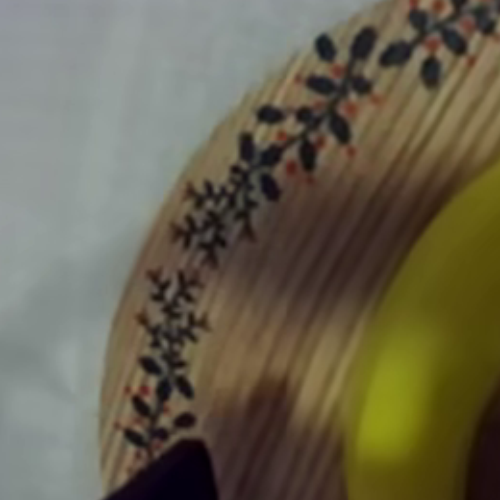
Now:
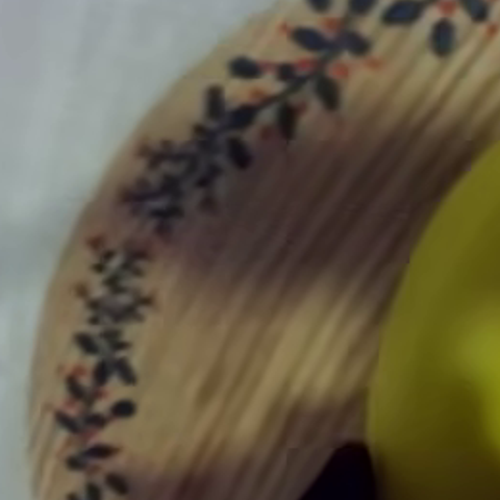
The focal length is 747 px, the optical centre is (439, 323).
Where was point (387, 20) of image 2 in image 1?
[384, 62]
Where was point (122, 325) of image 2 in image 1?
[179, 347]
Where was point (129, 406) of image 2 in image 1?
[189, 418]
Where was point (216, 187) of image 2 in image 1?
[252, 218]
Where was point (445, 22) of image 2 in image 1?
[431, 58]
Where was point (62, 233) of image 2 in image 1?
[124, 270]
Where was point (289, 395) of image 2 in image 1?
[328, 395]
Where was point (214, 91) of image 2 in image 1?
[245, 137]
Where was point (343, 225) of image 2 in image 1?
[362, 240]
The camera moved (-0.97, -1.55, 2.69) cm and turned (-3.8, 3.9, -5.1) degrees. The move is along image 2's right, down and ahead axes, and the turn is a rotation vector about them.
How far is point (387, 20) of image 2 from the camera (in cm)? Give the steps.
Match in image 1: (384, 62)
Lens distortion: too large to triangulate
Depth by eye ≈ 15.5 cm
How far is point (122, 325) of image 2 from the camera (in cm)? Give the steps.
Match in image 1: (179, 347)
Lens distortion: too large to triangulate
Depth by eye ≈ 17.6 cm
